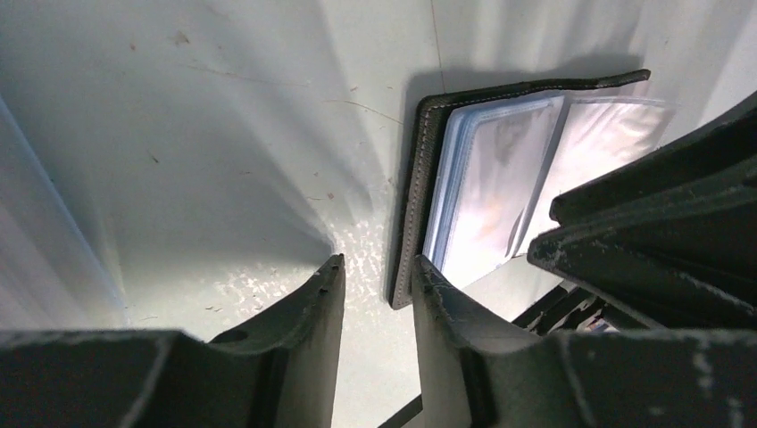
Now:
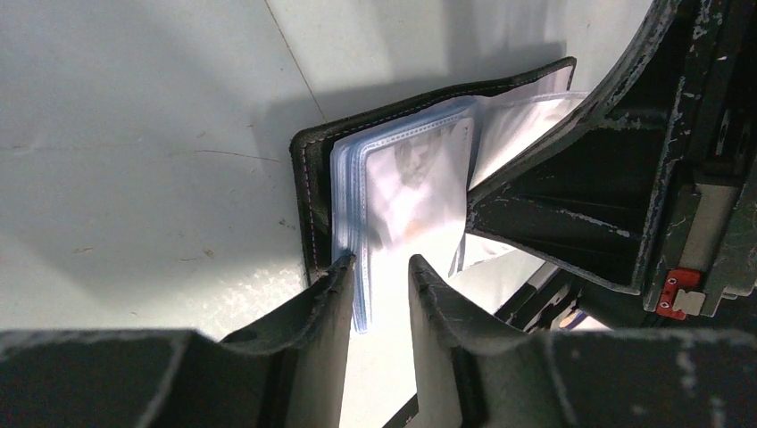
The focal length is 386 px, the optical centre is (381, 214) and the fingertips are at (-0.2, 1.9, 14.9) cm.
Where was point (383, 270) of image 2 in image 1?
[459, 240]
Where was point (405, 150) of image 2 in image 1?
[504, 127]
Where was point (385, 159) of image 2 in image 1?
[489, 131]
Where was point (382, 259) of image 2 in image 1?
[461, 229]
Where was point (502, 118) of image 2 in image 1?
[583, 112]
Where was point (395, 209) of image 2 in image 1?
[484, 181]
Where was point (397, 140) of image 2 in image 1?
[501, 116]
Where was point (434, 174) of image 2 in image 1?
[520, 153]
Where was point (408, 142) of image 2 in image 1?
[508, 120]
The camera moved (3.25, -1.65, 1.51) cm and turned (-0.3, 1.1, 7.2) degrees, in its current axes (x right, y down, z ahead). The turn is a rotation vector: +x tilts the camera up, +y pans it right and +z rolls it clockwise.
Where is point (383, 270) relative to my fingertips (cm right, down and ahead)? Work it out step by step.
In image 1: (459, 240)
Lens distortion: small
Without the rotation = (459, 240) rotated by (0.3, -1.1, -7.2) degrees = (454, 228)
Disparity in x = 454 - 383 = 71 px
Pixels from centre = 454 - 381 = 73 px
Depth = (focal length × move right - pixels from centre × move ahead) / disparity = (386 × 3.25 - 73 × 1.51) / 71 = (1254.5 - 110.23) / 71 = 1144.27 / 71 = 16.1 cm
Right of the camera = (x - centre x) × depth / focal length = (383 - 381) × 16.1 / 386 = 0.1 cm
Down from the camera = (y - centre y) × depth / focal length = (270 - 214) × 16.1 / 386 = 2.3 cm
From the fingertips = (right, down, depth) - fingertips = (0.1, 2.3, 16.1) - (-0.2, 1.9, 14.9) = (0.3, 0.4, 1.2) cm
Would closing now pinch that exact spot? maybe
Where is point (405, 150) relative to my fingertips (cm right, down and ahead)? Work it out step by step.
In image 1: (504, 127)
Lens distortion: small
Without the rotation = (504, 127) rotated by (0.3, -1.1, -7.2) degrees = (484, 111)
Disparity in x = 484 - 405 = 79 px
Pixels from centre = 484 - 381 = 103 px
Depth = (focal length × move right - pixels from centre × move ahead) / disparity = (386 × 3.25 - 103 × 1.51) / 79 = (1254.5 - 155.53) / 79 = 1098.97 / 79 = 13.9 cm
Right of the camera = (x - centre x) × depth / focal length = (405 - 381) × 13.9 / 386 = 0.9 cm
Down from the camera = (y - centre y) × depth / focal length = (150 - 214) × 13.9 / 386 = -2.3 cm
From the fingertips = (right, down, depth) - fingertips = (0.9, -2.3, 13.9) - (-0.2, 1.9, 14.9) = (1.1, -4.2, -1.0) cm
Would closing now pinch that exact spot? no
